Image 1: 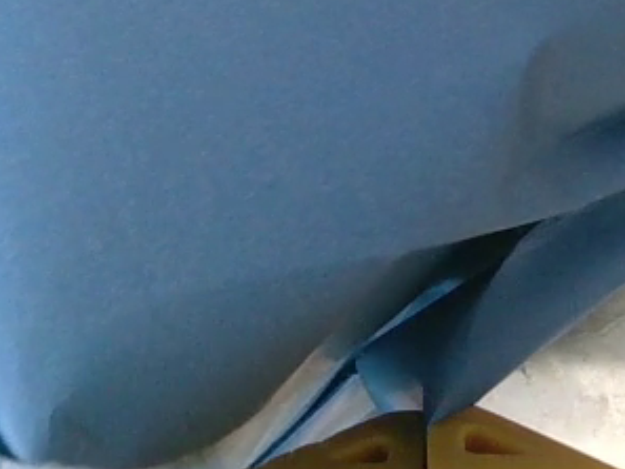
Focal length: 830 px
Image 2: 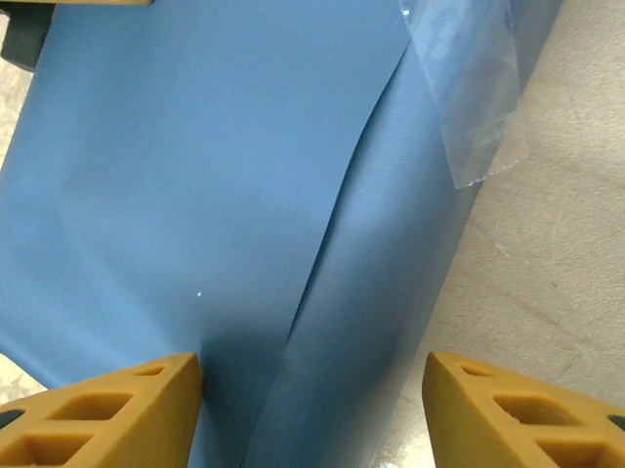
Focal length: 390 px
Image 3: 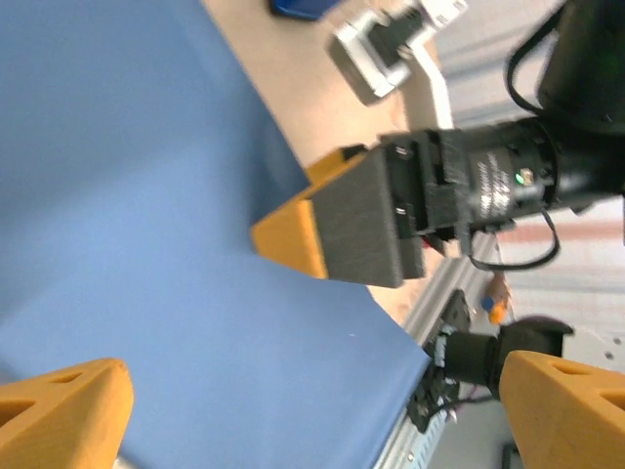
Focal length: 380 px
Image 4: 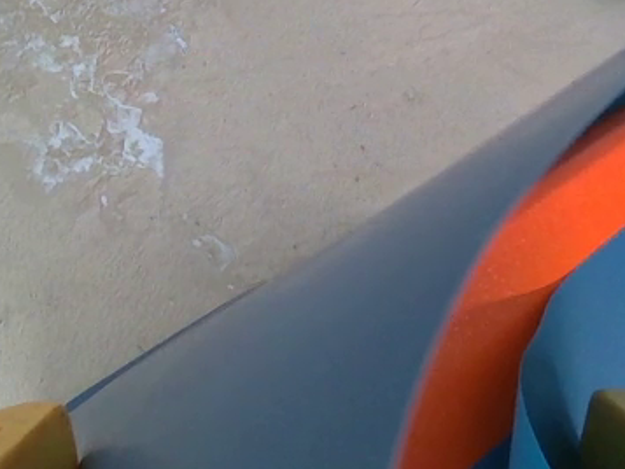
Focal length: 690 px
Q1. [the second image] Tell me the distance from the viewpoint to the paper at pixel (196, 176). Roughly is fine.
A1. About 10 cm.

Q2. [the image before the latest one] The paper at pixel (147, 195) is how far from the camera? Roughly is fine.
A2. About 15 cm.

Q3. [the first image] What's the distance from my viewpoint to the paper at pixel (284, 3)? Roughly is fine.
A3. About 6 cm.

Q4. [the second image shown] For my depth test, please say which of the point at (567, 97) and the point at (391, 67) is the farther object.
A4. The point at (567, 97).

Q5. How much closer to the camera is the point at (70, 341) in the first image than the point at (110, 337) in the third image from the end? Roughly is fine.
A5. 6 cm.

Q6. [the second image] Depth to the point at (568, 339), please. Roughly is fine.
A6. About 11 cm.

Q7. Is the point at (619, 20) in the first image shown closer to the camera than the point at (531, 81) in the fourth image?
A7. Yes.

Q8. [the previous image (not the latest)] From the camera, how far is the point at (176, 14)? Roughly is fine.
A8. About 16 cm.

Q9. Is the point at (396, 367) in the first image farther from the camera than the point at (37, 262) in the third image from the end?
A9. No.

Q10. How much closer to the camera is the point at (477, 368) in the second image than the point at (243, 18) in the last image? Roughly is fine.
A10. 17 cm.

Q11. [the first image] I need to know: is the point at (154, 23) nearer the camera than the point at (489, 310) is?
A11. Yes.

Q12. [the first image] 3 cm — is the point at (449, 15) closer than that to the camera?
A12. No.

